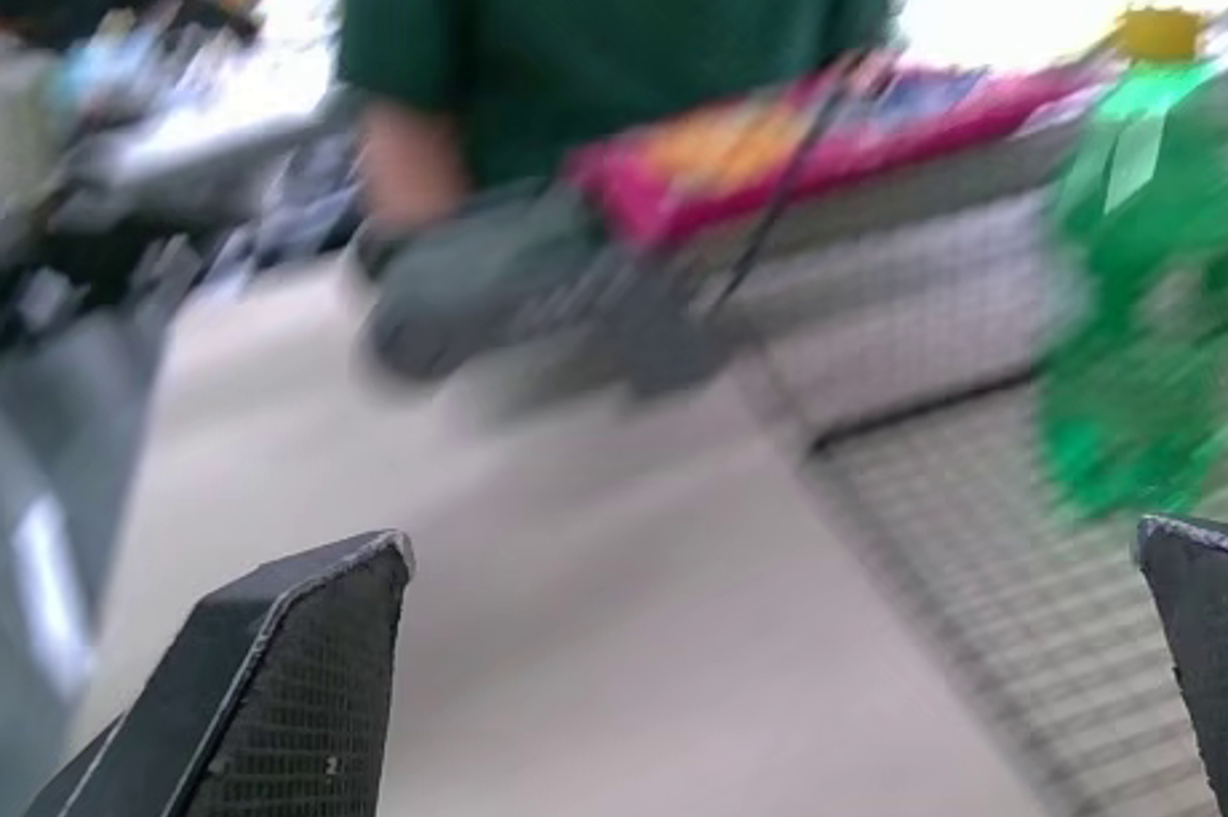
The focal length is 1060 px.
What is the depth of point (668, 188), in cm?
46.1
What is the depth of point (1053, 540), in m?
0.364
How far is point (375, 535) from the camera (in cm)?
9.8
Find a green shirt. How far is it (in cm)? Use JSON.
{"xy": [471, 17], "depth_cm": 81.2}
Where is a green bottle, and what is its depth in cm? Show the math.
Location: (1154, 212)
Opposite edges: (1138, 506), (1164, 12)
Apparent size = sqrt((1164 - 1138)^2 + (506 - 12)^2) = 495 px
Physical size ≈ 15.9 cm
Depth = focal length * physical size / apparent size = 1060 * 15.9 / 495 = 34.0 cm
